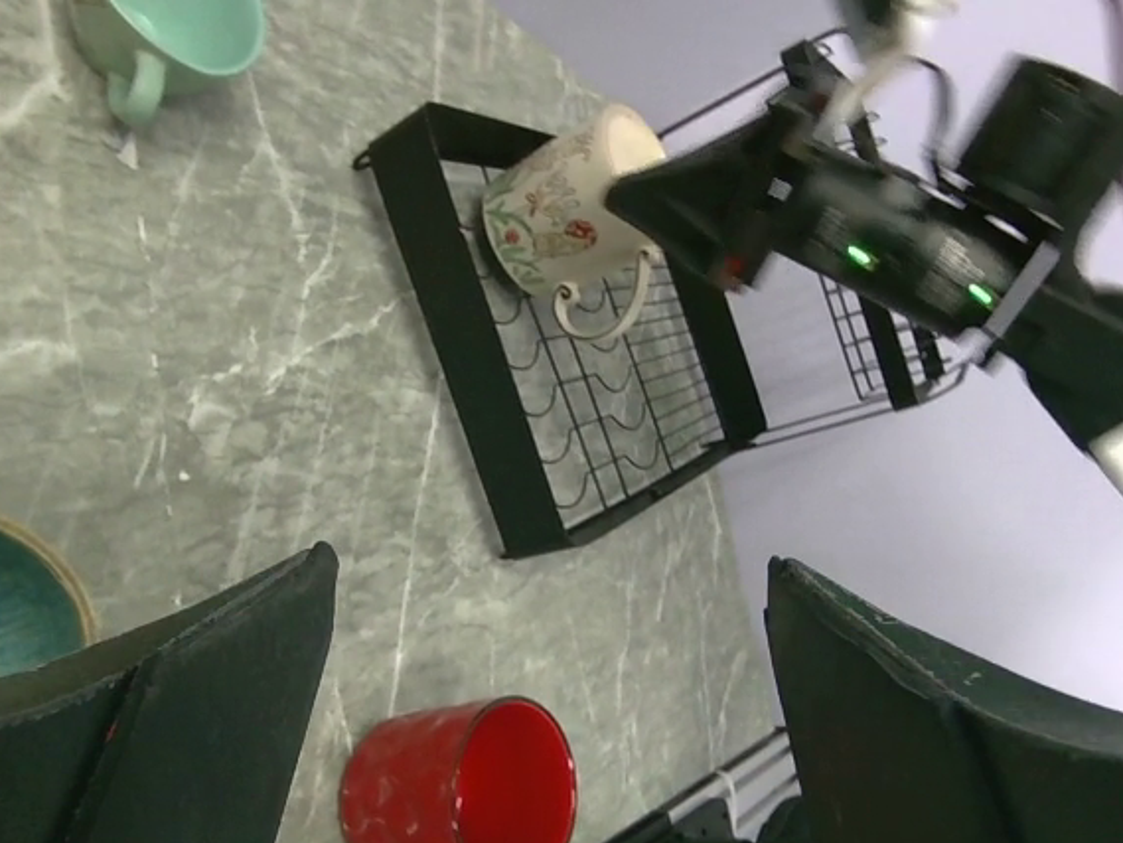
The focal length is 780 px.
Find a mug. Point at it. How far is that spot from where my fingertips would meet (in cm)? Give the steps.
Where the fingertips would meet: at (548, 571), depth ≈ 14.9 cm
Mug: at (154, 48), depth ≈ 33.2 cm
Ahead = object depth - fingertip depth = 33.2 - 14.9 = 18.3 cm
Right of the fingertips ≈ -17.8 cm
Down from the fingertips ≈ -20.5 cm
Total distance = √(ahead² + right² + down²) = √(18.3² + (-17.8)² + (-20.5)²) = 32.7 cm
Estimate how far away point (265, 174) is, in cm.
43.8
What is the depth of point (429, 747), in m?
0.351
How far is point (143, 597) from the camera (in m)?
0.329
